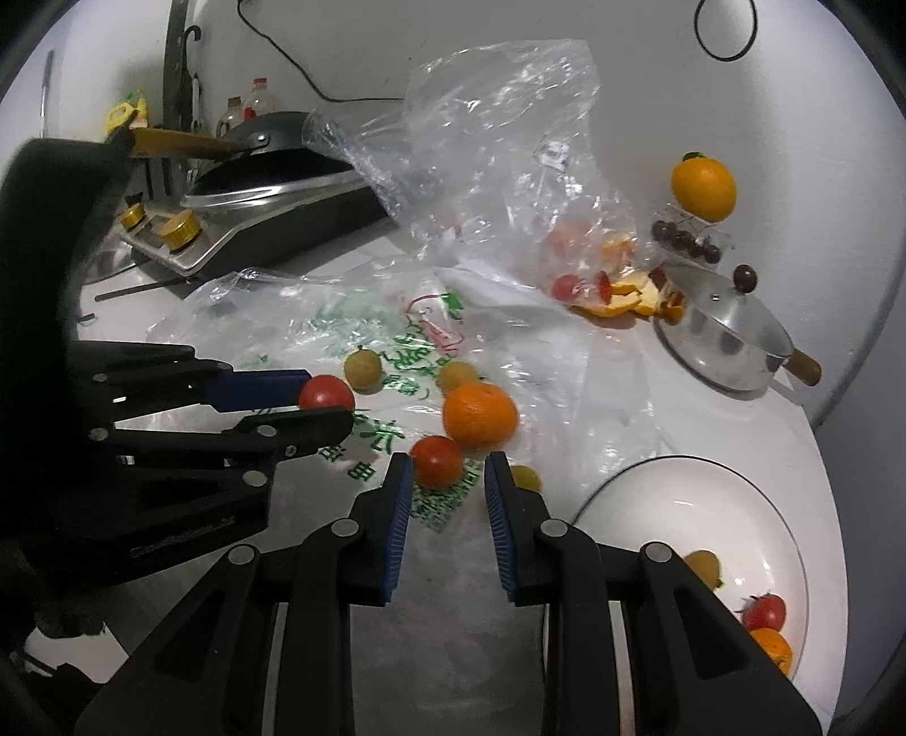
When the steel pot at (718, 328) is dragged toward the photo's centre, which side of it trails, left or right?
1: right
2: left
1
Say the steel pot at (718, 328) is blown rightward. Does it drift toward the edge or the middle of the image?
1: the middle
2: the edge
2
